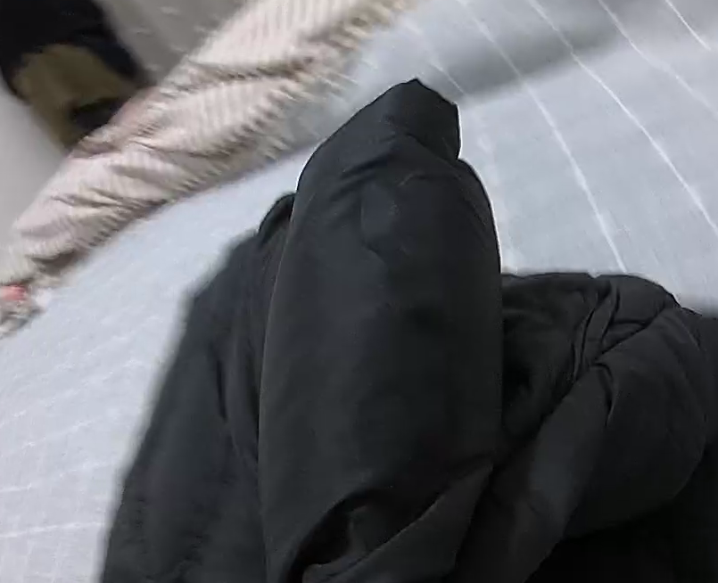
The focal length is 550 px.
How much distance separates the camera from the jacket at 449,412? Use m. Roughly is fine. Reply in plain English.
The distance from the camera to the jacket at 449,412 is 0.09 m.
How much distance separates the camera from the surface at 659,374? Use m. Roughly is fine. Reply in plain English.
The distance from the camera to the surface at 659,374 is 0.13 m.
How much distance separates the camera from the surface at 118,20? Use m. Roughly is fine. Reply in plain English.
The distance from the camera to the surface at 118,20 is 2.01 m.
How much distance separates the camera from the bed at 717,189? Use m. Roughly is fine. Reply in plain English.
The distance from the camera to the bed at 717,189 is 0.30 m.
How much distance separates the camera from the surface at 664,219? Use m. Roughly is fine. Reply in plain English.
The distance from the camera to the surface at 664,219 is 0.31 m.
How much distance separates the camera from the surface at 618,163? Use m. Roughly is fine. Reply in plain English.
The distance from the camera to the surface at 618,163 is 0.37 m.
